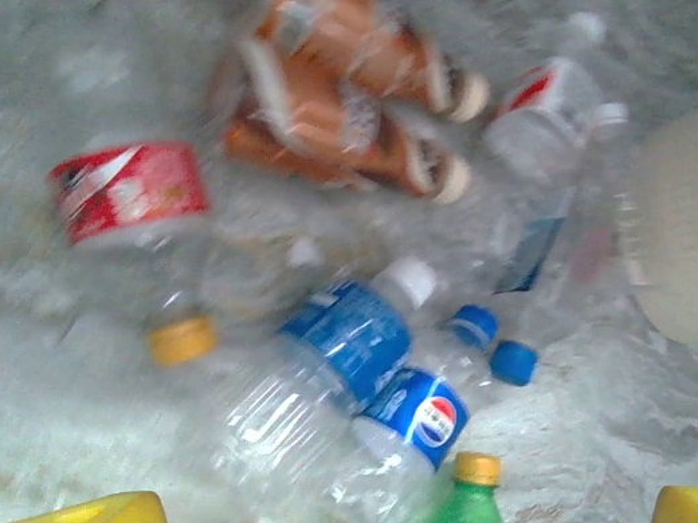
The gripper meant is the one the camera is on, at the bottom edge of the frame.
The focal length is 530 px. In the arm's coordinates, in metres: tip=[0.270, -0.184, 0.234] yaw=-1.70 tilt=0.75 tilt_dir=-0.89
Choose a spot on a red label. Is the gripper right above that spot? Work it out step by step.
Red label: pixel (113, 188)
Where the gripper would land: (185, 413)
Error right in the picture ≈ -0.040 m
Error up in the picture ≈ 0.099 m
Picture right, in the arm's axes = (cos(yaw), sin(yaw)) = (cos(-1.70), sin(-1.70)) = (-0.129, -0.992)
Picture up, in the arm's axes = (-sin(yaw), cos(yaw)) = (0.992, -0.129)
Move = error right × picture right + error up × picture up = -0.040 × (-0.129, -0.992) + 0.099 × (0.992, -0.129) = (0.103, 0.027) m
New position = tip + move = (0.270, -0.184) + (0.103, 0.027) = (0.373, -0.157) m
Distance to move = √(0.103² + 0.027²) = 0.106 m
Lined up (within 0.02 m)? 0.106 ≥ 0.02, so no
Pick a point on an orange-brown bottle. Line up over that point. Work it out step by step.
Orange-brown bottle: pixel (321, 117)
Where the gripper would land: (185, 413)
Error right in the picture ≈ 0.049 m
Error up in the picture ≈ 0.148 m
Picture right, in the arm's axes = (cos(yaw), sin(yaw)) = (cos(-1.70), sin(-1.70)) = (-0.129, -0.992)
Picture up, in the arm's axes = (-sin(yaw), cos(yaw)) = (0.992, -0.129)
Move = error right × picture right + error up × picture up = 0.049 × (-0.129, -0.992) + 0.148 × (0.992, -0.129) = (0.140, -0.068) m
New position = tip + move = (0.270, -0.184) + (0.140, -0.068) = (0.410, -0.252) m
Distance to move = √(0.140² + (-0.068)²) = 0.156 m
Lined up before the move (within 0.02 m)? 0.156 ≥ 0.02, so no
